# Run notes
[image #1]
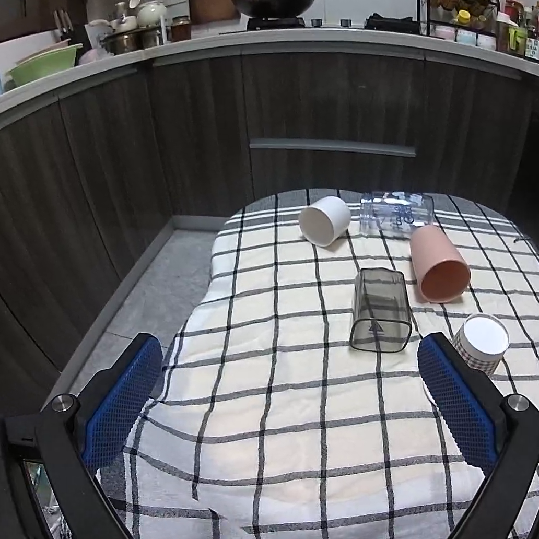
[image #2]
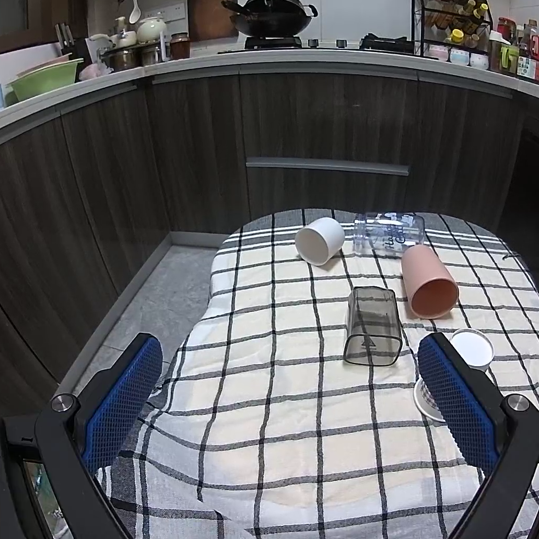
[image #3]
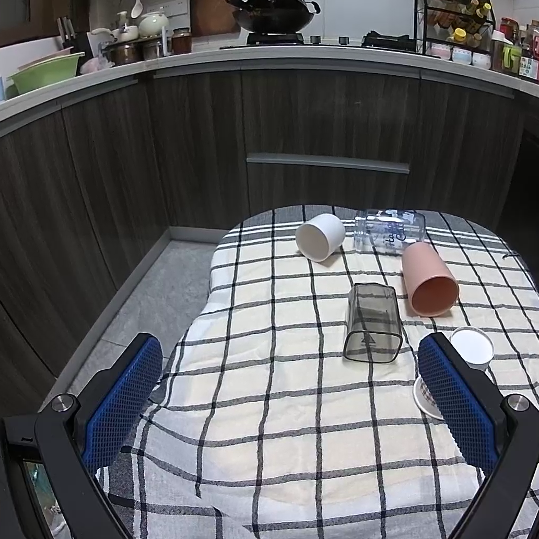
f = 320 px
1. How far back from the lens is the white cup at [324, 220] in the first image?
The white cup at [324, 220] in the first image sits about 48.6 cm away.
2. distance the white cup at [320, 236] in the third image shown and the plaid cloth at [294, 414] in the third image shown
Roughly 28.2 cm.
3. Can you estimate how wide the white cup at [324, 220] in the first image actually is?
I'd say 8.6 cm.
